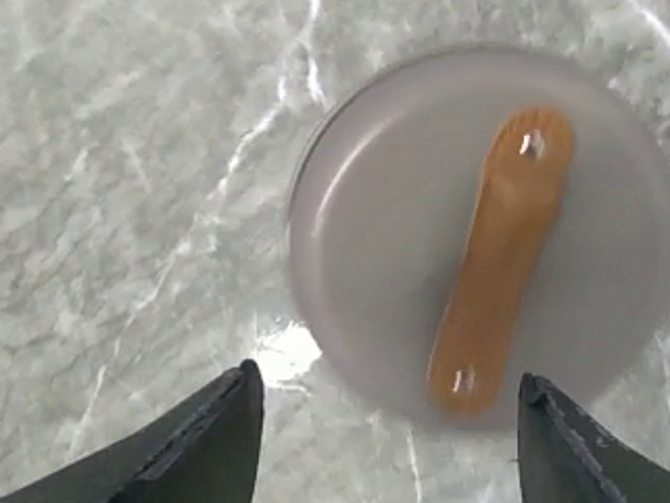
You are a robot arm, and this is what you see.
the depth at the surface at (165, 76)?
[A] 123.2 centimeters
[B] 214.0 centimeters
[C] 70.9 centimeters
[D] 40.8 centimeters
[D]
depth of the surface at (130, 245)
[A] 65.4 centimeters
[B] 41.3 centimeters
[C] 103.7 centimeters
[D] 164.4 centimeters
[B]
What's the z-distance of the surface at (549, 408) from the camera?
[A] 11.9 centimeters
[B] 6.7 centimeters
[A]
